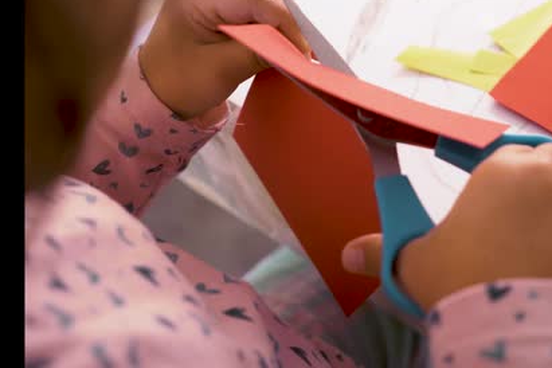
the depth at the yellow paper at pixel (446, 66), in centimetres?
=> About 46.6 cm.
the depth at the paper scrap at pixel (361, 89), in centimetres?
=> About 35.8 cm.
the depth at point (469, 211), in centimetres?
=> About 33.2 cm.
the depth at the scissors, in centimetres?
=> About 36.2 cm.
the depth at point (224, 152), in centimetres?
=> About 49.8 cm.
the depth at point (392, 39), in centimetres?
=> About 48.0 cm.
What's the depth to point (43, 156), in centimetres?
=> About 31.7 cm.
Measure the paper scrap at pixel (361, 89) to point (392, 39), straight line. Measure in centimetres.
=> About 12.7 cm.
